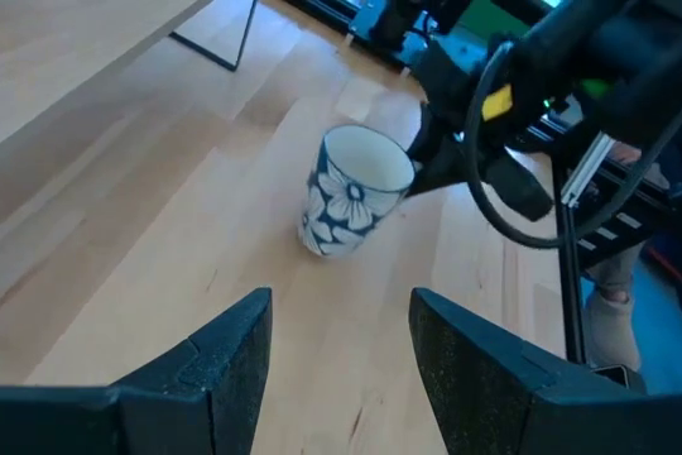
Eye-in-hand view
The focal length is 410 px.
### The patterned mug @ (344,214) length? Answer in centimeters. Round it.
12 centimetres.

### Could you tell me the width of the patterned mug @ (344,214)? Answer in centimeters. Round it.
8 centimetres.

